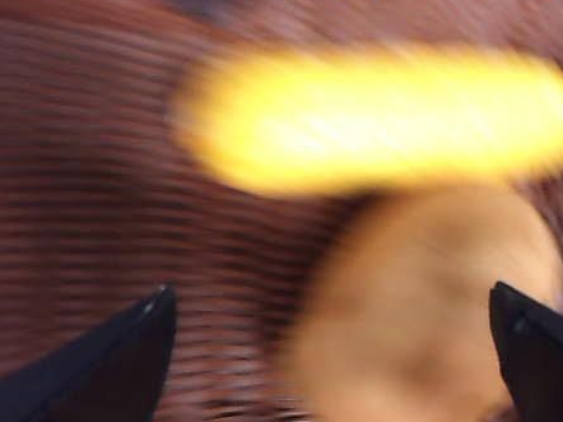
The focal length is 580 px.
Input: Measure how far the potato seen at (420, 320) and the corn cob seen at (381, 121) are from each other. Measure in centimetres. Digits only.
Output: 5.9
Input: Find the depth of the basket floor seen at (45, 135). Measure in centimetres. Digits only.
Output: 19.5
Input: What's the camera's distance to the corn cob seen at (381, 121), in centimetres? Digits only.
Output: 16.6
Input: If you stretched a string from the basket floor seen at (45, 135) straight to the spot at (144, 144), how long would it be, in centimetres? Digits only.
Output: 3.1
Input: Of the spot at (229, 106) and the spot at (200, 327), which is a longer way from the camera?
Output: spot at (200, 327)
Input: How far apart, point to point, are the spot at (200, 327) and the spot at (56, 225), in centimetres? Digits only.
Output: 5.7
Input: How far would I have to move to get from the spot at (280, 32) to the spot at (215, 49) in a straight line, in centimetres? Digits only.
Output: 2.3
